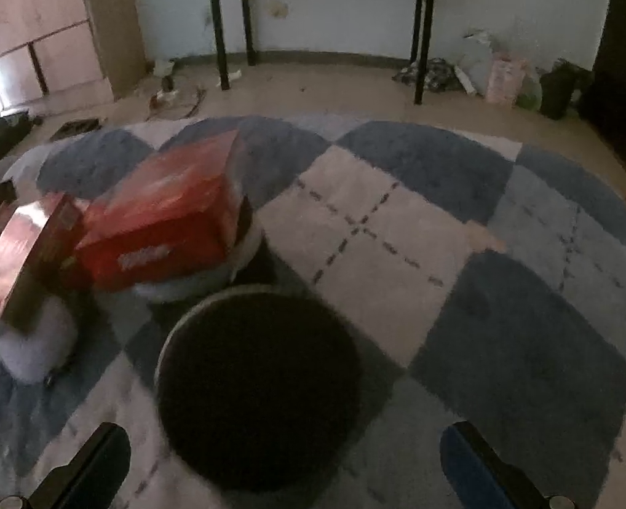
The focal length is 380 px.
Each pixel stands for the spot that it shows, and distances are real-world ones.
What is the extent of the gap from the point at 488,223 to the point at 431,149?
0.301 feet

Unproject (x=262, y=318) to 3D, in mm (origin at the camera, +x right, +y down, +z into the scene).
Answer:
(-16, 20, 119)

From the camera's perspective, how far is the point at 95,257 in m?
0.132

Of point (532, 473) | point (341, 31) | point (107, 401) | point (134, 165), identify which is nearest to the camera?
point (532, 473)

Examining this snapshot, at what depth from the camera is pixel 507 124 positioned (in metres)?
1.468

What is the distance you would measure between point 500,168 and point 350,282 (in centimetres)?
17.7

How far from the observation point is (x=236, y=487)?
109 mm

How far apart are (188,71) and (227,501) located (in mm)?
2091

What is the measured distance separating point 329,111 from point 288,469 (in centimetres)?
146.9

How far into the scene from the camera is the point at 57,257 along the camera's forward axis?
0.635 ft

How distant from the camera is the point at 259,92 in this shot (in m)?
1.559

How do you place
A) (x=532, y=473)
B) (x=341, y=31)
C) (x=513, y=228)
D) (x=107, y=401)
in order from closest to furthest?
(x=532, y=473)
(x=107, y=401)
(x=513, y=228)
(x=341, y=31)

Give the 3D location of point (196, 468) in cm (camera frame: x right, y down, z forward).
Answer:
(-3.8, 6.9, 10.6)

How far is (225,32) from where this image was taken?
1.739 meters

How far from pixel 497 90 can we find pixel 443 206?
173.2 cm

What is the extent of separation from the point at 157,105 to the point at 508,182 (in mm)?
1585

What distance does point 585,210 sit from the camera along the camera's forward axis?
0.257 m

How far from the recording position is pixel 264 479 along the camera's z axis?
0.365ft

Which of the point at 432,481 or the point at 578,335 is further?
the point at 578,335

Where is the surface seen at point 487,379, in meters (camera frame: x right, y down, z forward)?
(0.092, 0.061, 0.176)

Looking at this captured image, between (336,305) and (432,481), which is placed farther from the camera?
(336,305)

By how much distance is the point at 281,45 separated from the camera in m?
1.809
